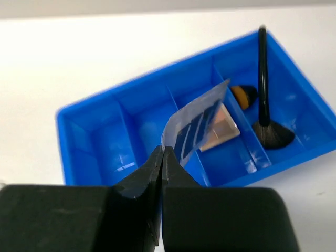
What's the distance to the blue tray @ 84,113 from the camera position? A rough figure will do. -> 32 centimetres.
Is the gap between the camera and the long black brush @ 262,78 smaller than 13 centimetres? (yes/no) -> No.
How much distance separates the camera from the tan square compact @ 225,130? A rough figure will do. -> 32 centimetres.
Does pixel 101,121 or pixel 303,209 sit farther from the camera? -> Pixel 101,121.
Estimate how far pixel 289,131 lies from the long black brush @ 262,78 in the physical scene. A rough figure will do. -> 9 centimetres.
